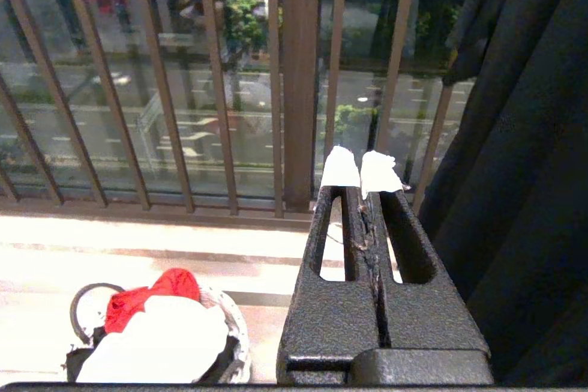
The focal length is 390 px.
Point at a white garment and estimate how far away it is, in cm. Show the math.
Position in the image: (164, 350)
Endpoints: (102, 339), (225, 339)
Span in the image = 225 − 102 = 123 px
Physical span ≈ 24.1 cm
Distance = focal length × physical span ÷ span in the image = 390 × 24.1 ÷ 123 = 76.4 cm
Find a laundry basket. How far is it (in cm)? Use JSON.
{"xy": [210, 295], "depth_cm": 92.2}
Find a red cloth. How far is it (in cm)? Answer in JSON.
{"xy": [175, 284], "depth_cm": 88.4}
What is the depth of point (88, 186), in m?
1.113
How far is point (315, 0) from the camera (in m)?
0.750
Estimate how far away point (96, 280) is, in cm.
122.2
